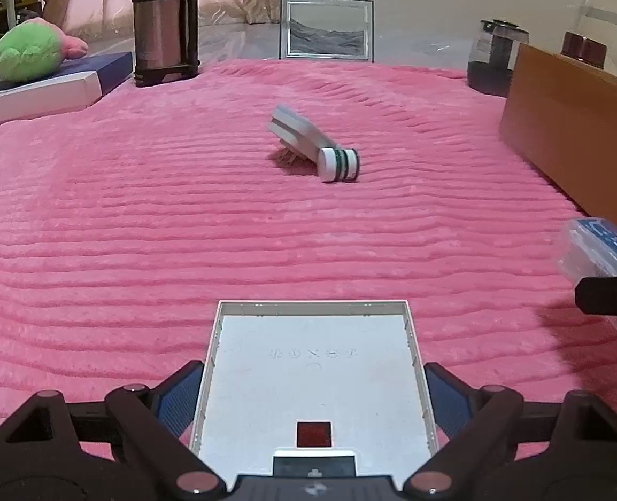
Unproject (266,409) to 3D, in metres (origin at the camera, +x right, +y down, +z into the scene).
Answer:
(-0.015, 0.056, 0.133)

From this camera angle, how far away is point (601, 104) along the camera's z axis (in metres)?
0.276

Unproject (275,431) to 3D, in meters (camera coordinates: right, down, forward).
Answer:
(-0.011, 0.061, 0.125)

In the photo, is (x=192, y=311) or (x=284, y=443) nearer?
(x=284, y=443)

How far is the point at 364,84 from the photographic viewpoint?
1.918 ft

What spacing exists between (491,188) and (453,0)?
1.310m

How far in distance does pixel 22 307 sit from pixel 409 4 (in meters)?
1.505

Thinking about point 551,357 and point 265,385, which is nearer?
point 265,385

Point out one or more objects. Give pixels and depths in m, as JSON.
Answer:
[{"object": "shallow white box lid", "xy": [314, 376], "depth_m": 0.144}, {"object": "pink ribbed blanket", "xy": [110, 253], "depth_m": 0.261}]

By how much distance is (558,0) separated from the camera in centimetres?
119.8

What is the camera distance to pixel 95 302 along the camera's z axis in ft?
0.727

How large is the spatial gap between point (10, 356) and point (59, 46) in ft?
2.250

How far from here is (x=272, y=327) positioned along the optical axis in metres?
0.163

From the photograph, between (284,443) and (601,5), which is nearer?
(284,443)

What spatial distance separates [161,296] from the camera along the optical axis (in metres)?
0.226

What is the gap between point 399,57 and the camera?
948 mm

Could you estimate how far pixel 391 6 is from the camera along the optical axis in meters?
1.244

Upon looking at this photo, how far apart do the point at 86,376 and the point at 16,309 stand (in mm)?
88
